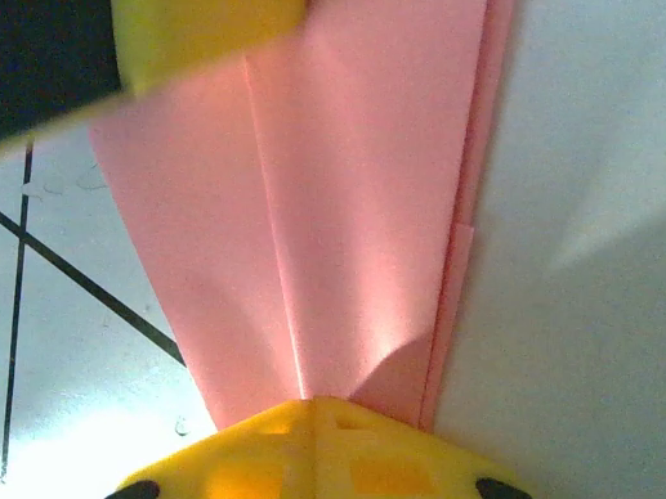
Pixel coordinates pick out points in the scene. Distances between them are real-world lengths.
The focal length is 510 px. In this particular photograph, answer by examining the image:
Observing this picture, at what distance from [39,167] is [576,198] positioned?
0.456 feet

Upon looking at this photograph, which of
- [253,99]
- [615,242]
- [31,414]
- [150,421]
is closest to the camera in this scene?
[615,242]

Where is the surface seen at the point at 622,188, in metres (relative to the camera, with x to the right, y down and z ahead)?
(0.036, -0.008, 0.065)

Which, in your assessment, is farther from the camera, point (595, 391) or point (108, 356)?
point (108, 356)

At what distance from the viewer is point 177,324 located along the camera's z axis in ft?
0.379

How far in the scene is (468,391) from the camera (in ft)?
0.260

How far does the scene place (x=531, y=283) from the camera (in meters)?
0.072

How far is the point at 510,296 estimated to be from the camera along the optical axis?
0.243ft

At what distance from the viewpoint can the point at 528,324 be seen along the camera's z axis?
73mm

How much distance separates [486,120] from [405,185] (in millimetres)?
15

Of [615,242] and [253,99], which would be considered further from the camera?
[253,99]

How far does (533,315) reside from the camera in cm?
7.3

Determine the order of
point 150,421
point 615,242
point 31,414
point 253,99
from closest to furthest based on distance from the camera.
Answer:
point 615,242 → point 253,99 → point 150,421 → point 31,414

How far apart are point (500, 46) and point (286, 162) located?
0.040m

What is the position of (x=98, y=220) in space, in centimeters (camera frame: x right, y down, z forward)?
(-6.1, -0.8, 12.8)

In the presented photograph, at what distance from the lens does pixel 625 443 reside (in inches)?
2.70

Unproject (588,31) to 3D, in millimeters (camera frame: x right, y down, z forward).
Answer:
(32, -27, 65)

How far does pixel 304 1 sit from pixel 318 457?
0.233 ft

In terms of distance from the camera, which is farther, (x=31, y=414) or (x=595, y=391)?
(x=31, y=414)

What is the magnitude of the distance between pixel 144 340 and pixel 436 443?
0.079 m

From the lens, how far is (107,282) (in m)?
0.129

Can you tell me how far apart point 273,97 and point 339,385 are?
0.053 metres

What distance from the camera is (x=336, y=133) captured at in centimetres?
8.5
